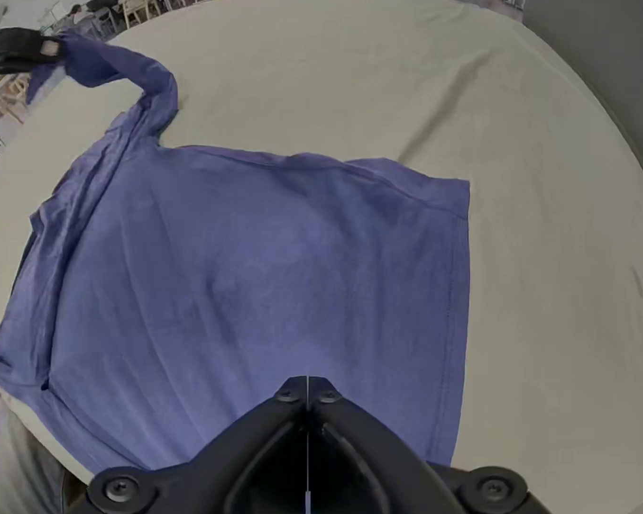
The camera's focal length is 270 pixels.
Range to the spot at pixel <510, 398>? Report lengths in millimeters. Around 160 millimeters
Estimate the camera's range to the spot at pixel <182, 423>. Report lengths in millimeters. Around 164 millimeters
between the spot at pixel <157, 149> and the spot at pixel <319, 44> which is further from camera The spot at pixel <319, 44>
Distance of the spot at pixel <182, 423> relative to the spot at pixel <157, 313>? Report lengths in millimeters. Around 96 millimeters
